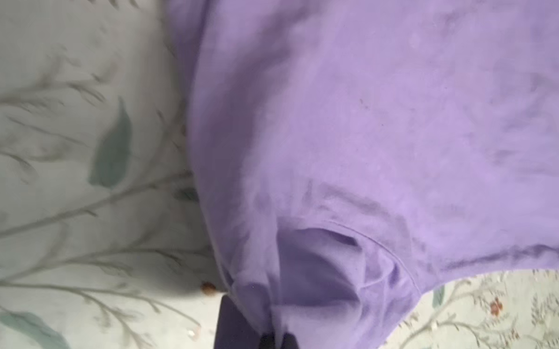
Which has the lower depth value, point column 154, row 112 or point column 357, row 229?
point column 154, row 112
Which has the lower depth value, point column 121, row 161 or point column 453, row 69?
point column 121, row 161
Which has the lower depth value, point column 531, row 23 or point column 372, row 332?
point column 372, row 332
